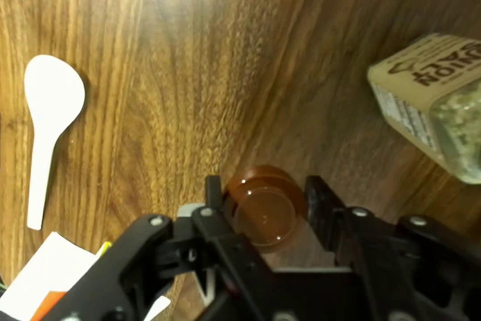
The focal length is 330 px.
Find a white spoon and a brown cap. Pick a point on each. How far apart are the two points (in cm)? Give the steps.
White spoon: pixel (55, 92), depth ≈ 20.6 cm
Brown cap: pixel (264, 197), depth ≈ 16.1 cm
Difference in the image plane ≈ 13.8 cm
Depth difference = 20.6 − 16.1 = 4.5 cm
Straight-line distance = √(difference in the image plane² + depth difference²) = √(13.8² + 4.5²) = 14.5 cm
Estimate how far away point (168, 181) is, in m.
0.24
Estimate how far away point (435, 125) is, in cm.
13.6
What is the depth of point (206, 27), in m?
0.19
